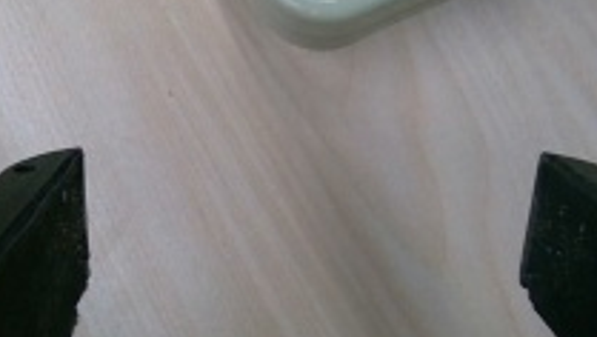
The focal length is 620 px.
| measured depth of pixel (x=275, y=4) | 6.1 in |
| pixel (x=181, y=195) distance to camera | 7.4 in |
| line length pixel (x=387, y=92) to pixel (x=275, y=4) | 1.9 in |
| pixel (x=478, y=198) camera depth | 7.4 in |
| pixel (x=118, y=315) ↔ pixel (x=478, y=198) distance | 4.5 in |
| point-to-point distance pixel (x=221, y=21)–pixel (x=567, y=49) | 4.0 in |
